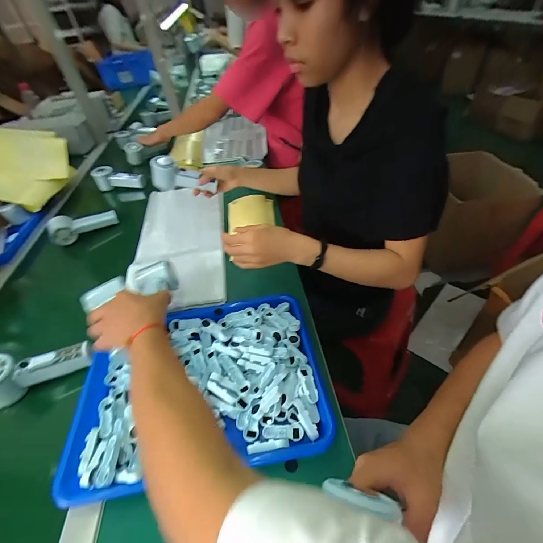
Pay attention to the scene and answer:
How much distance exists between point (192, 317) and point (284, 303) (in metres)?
0.16

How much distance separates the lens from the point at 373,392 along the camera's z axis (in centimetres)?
99.8

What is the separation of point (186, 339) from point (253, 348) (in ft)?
0.41

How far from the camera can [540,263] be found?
2.977ft

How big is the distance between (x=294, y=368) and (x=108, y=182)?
2.633 ft

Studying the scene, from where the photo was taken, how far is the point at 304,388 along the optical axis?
0.39 m

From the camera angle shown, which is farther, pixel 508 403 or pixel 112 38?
pixel 112 38

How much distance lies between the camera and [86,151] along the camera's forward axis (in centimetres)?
107.5

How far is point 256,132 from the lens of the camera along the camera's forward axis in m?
1.18

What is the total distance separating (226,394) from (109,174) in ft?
2.53

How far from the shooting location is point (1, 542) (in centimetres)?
40.6

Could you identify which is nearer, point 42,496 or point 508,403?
point 508,403

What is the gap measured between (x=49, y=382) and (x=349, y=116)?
2.236ft

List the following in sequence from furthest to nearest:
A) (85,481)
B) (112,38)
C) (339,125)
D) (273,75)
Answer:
1. (112,38)
2. (273,75)
3. (339,125)
4. (85,481)

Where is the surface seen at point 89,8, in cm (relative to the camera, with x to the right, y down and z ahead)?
(-91.2, -132.0, 145.4)

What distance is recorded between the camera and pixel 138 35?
1.73m

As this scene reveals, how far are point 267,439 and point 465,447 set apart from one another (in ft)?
0.69

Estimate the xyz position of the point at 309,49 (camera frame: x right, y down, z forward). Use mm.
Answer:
(56, -323, 422)

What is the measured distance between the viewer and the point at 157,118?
117.5cm

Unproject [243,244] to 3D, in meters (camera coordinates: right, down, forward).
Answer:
(-0.045, -0.044, 0.474)

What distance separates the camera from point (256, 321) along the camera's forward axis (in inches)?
18.45

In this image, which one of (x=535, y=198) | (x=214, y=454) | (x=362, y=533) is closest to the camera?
(x=362, y=533)
